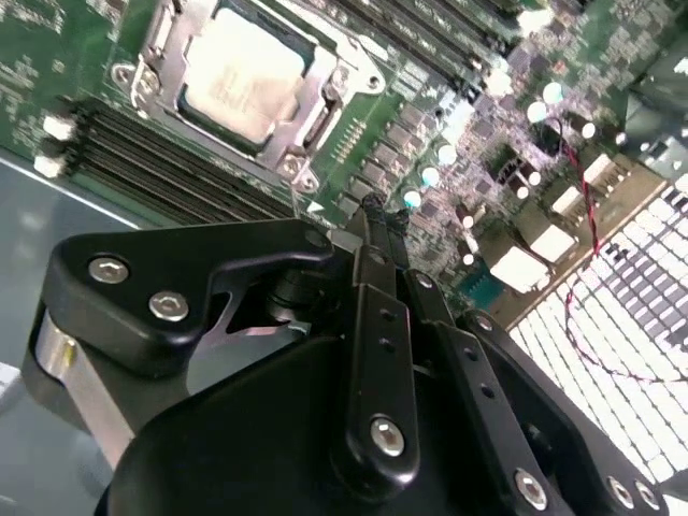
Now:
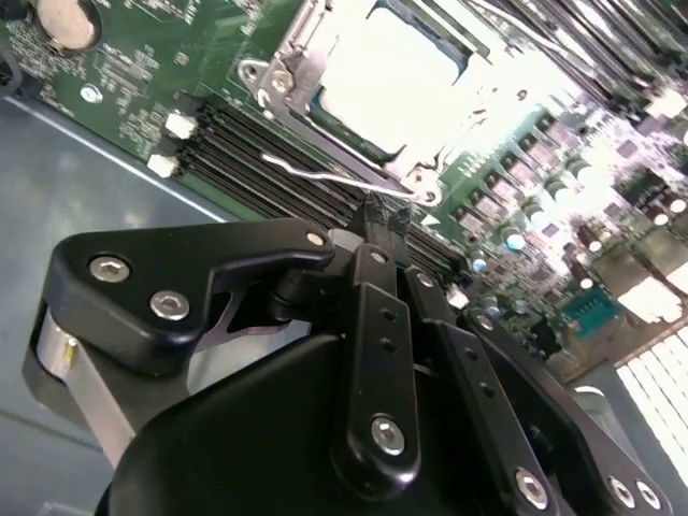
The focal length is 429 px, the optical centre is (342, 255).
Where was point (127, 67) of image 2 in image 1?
[10, 77]
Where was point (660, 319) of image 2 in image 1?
[534, 288]
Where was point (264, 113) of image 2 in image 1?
[140, 113]
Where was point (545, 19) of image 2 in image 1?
[381, 12]
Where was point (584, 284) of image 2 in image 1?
[465, 260]
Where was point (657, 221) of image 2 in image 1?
[519, 195]
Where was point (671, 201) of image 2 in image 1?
[528, 174]
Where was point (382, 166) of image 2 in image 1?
[254, 156]
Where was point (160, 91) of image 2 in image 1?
[43, 98]
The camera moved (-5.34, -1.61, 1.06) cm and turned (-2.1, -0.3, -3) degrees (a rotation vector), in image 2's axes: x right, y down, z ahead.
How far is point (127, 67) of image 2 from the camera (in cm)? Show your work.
Match in image 1: (10, 77)
Lens distortion: small
With the camera's turn undone = (10, 77) rotated by (2.1, 0.3, 3) degrees = (18, 42)
Parallax in x = 18 - 127 = -109 px
Pixels from centre = 18 - 342 = -324 px
Depth = (focal length · move right - pixels from centre · move ahead) / parallax = (429 · (-5.34) - (-324) · 1.06) / (-109) = (-2290.86 - (-343.44)) / (-109) = -1947.42 / (-109) = 17.9 cm
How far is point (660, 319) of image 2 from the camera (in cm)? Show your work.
Match in image 1: (534, 288)
Lens distortion: small
With the camera's turn undone = (534, 288) rotated by (2.1, 0.3, 3) degrees = (535, 282)
Parallax in x = 535 - 660 = -125 px
Pixels from centre = 535 - 342 = 193 px
Depth = (focal length · move right - pixels from centre · move ahead) / parallax = (429 · (-5.34) - 193 · 1.06) / (-125) = (-2290.86 - 204.58) / (-125) = -2495.44 / (-125) = 20.0 cm
